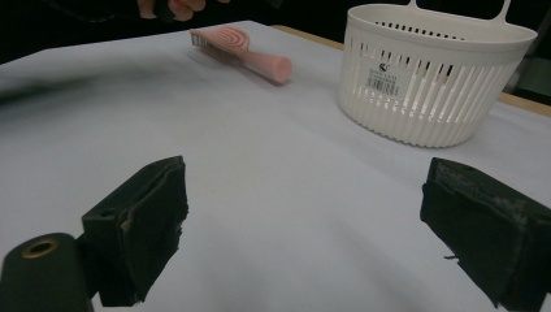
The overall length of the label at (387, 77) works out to 4.3 centimetres.
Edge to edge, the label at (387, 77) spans 2.5 centimetres.
